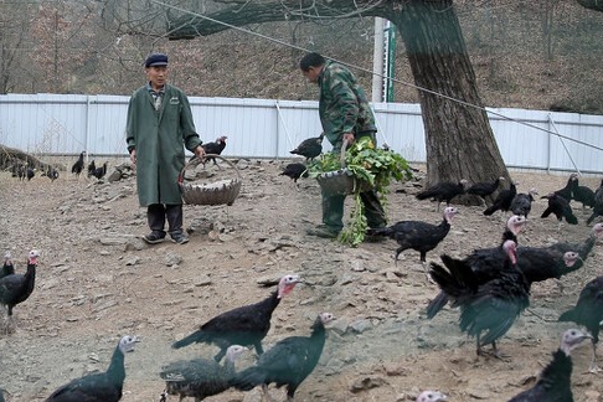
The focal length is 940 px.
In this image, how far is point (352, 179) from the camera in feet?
20.7

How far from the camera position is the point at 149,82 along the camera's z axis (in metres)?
7.05

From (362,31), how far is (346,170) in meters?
1.81

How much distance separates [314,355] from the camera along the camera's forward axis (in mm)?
4226

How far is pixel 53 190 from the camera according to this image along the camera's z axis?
11245 mm

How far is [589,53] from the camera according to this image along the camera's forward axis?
5.34 m

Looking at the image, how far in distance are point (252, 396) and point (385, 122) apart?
1190 centimetres

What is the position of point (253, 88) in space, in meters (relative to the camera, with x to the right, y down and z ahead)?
(-0.78, -1.78, 15.04)

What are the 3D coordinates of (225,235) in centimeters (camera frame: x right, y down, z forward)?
(-59, 26, 722)

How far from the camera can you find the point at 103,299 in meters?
6.29

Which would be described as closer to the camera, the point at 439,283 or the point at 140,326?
the point at 439,283

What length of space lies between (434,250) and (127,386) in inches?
100

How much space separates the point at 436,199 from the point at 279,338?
315cm

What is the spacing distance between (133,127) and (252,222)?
4.08ft

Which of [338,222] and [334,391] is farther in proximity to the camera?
[338,222]

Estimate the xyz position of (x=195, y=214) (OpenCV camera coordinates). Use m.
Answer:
(-0.93, 0.11, 8.17)

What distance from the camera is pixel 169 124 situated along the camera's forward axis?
23.0ft

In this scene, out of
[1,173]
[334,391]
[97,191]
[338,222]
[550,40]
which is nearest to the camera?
[334,391]

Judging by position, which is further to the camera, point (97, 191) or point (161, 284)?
point (97, 191)

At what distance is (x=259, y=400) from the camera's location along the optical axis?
4.45 metres

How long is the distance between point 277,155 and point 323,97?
31.8ft

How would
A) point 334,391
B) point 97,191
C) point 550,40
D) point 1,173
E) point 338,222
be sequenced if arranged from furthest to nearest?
1. point 1,173
2. point 97,191
3. point 338,222
4. point 550,40
5. point 334,391

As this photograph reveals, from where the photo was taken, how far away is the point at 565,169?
44.8ft
